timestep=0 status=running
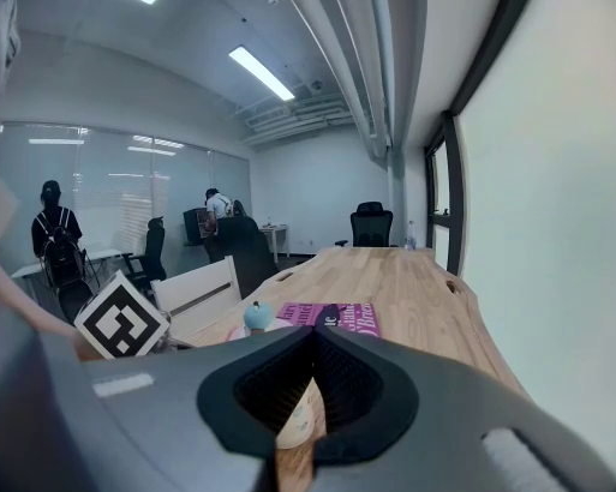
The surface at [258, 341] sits 9 centimeters from the camera.
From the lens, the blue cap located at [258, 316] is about 15 centimeters away.
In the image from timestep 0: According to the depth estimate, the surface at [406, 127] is 151 centimeters from the camera.
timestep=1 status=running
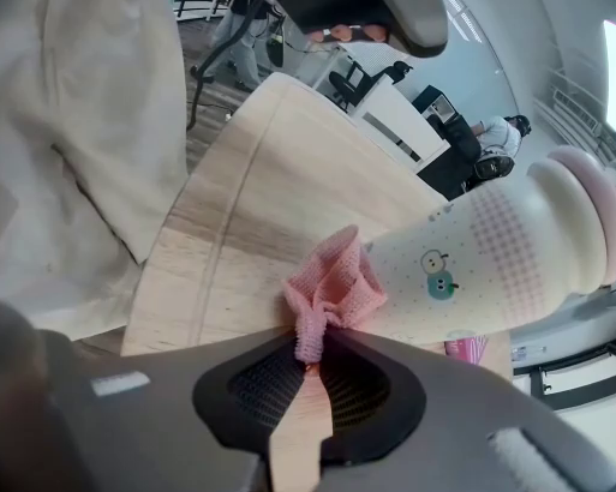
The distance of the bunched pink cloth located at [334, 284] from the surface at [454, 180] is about 130 centimeters.
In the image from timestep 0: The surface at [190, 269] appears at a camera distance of 274 centimeters.
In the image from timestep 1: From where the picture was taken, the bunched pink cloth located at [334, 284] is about 11 centimeters away.
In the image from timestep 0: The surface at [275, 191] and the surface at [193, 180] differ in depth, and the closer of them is the surface at [193, 180].
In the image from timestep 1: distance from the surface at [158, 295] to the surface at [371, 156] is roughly 34 centimeters
